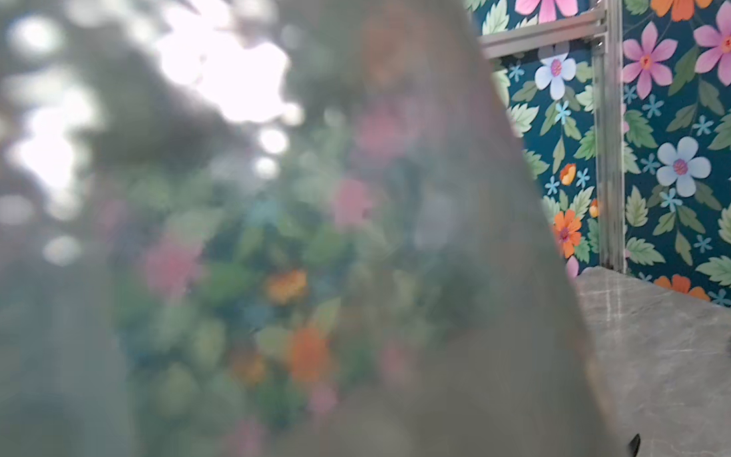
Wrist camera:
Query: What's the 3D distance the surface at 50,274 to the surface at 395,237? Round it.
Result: about 4 centimetres
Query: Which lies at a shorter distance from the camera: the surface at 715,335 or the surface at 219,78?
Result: the surface at 219,78
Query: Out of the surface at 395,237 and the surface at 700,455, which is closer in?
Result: the surface at 395,237
